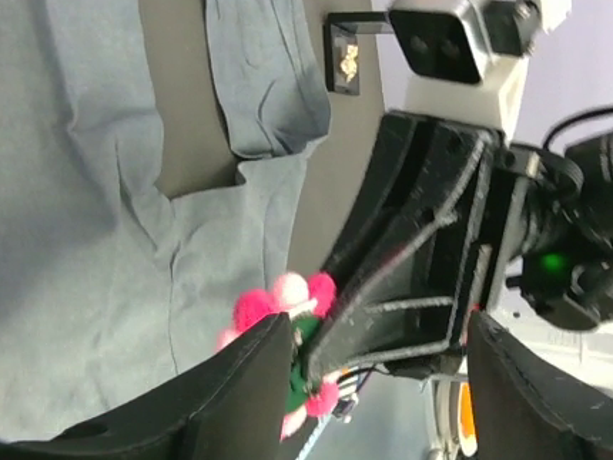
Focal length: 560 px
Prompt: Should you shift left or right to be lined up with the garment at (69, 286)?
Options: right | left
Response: left

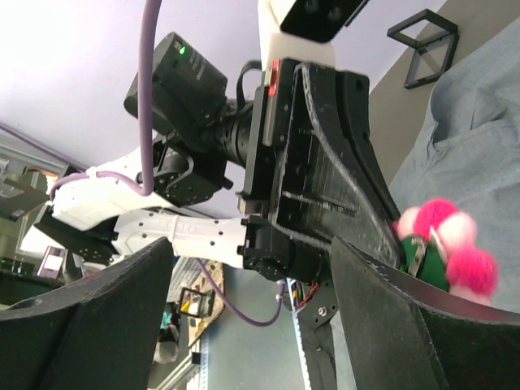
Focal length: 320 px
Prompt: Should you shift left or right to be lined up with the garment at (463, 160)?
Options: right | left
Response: right

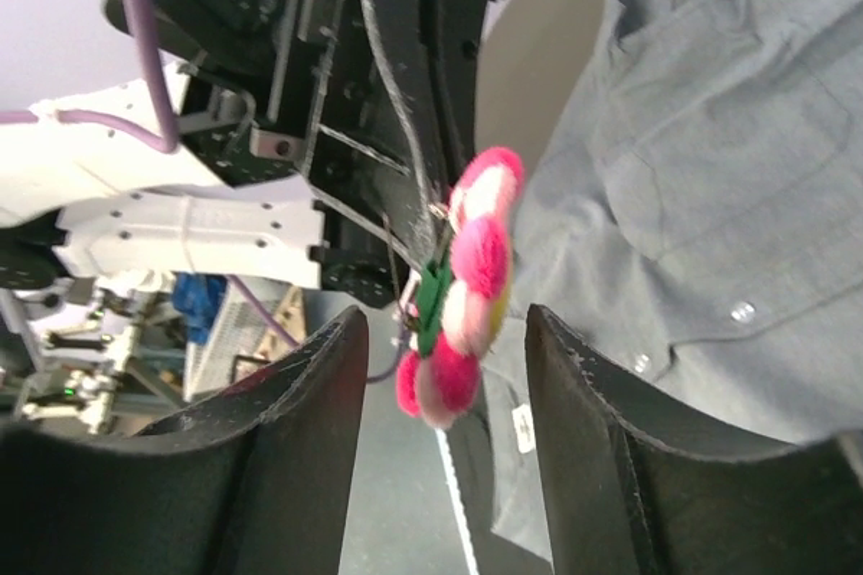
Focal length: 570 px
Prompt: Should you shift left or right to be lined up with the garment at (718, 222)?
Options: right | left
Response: right

